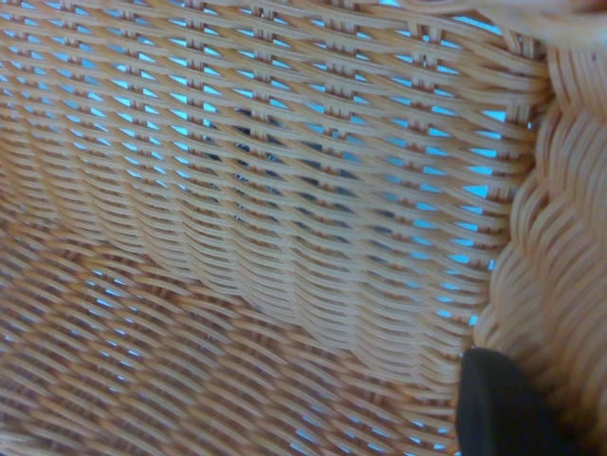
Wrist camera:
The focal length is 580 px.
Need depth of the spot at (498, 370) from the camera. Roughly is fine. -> 0.11 metres
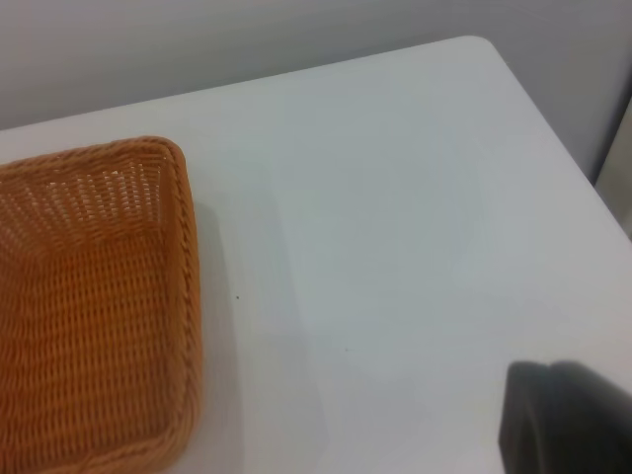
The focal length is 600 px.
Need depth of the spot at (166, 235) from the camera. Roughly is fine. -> 0.51 metres
